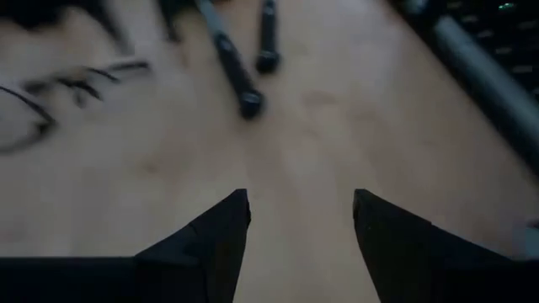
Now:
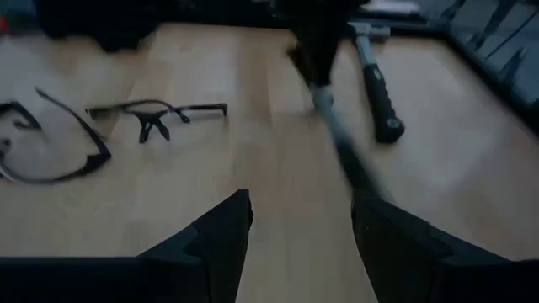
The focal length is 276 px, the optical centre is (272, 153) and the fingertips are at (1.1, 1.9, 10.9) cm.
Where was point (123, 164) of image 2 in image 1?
[67, 126]
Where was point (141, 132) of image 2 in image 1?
[75, 98]
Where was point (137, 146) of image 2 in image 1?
[76, 110]
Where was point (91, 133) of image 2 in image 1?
[33, 106]
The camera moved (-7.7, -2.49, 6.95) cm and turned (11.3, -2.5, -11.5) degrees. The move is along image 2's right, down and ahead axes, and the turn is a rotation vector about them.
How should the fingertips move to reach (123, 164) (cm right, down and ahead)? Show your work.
Same point in image 1: (67, 126)
Lens distortion: small
Without the rotation = (67, 126) rotated by (-11.3, 2.5, 11.5) degrees = (91, 143)
Parallax in x = 91 - 123 = -32 px
Pixels from centre = 91 - 272 = -181 px
Depth = (focal length * move right - pixels from centre * move ahead) / parallax = (276 * (-7.7) - (-181) * 6.95) / (-32) = (-2125.2 - (-1257.95)) / (-32) = -867.25 / (-32) = 27.1 cm
Right of the camera ~ -14.8 cm
Down from the camera ~ 1.1 cm
From the fingertips = (right, down, depth) - fingertips = (-14.8, 1.1, 27.1) - (1.1, 1.9, 10.9) = (-15.9, -0.8, 16.2) cm
Between the fingers? no
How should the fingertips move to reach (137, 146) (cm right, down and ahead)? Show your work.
Same point in image 1: (76, 110)
Lens distortion: small, but there's too little parallax to triangulate reliably
Estimated depth ~ 27.9 cm
Right of the camera ~ -13.8 cm
Down from the camera ~ -0.6 cm
From the fingertips = (right, down, depth) - fingertips = (-13.8, -0.6, 27.9) - (1.1, 1.9, 10.9) = (-14.9, -2.5, 17.0) cm
Between the fingers? no
